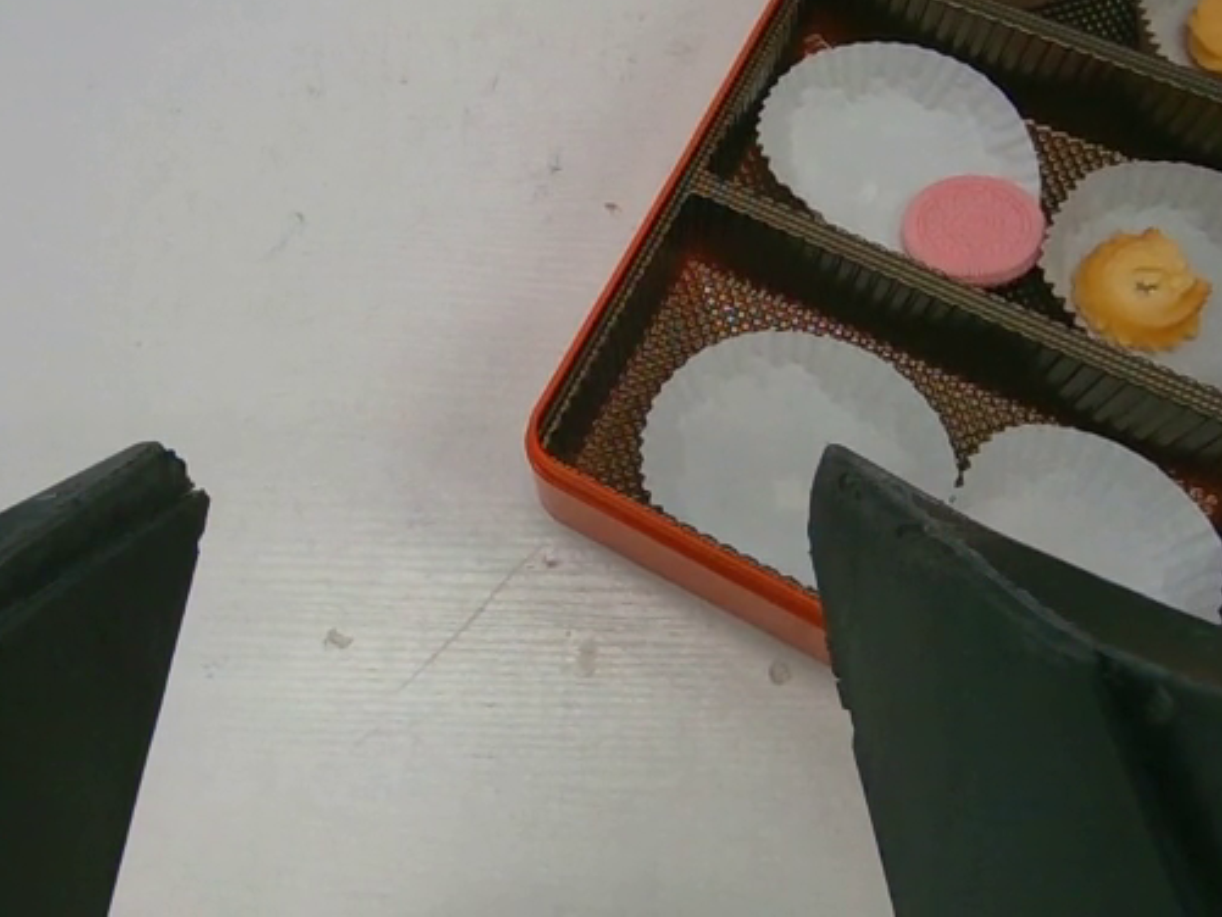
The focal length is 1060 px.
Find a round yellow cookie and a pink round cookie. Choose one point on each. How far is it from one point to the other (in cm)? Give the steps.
Round yellow cookie: at (1140, 293), depth ≈ 34.3 cm
Pink round cookie: at (976, 215), depth ≈ 35.1 cm
Offset in the image plane ≈ 5.7 cm
Depth offset = 35.1 − 34.3 = 0.8 cm
Straight-line distance = √(offset in the image plane² + depth offset²) = √(5.7² + 0.8²) = 5.8 cm
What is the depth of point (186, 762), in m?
0.322
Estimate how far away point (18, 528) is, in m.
0.109
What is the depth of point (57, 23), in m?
0.438
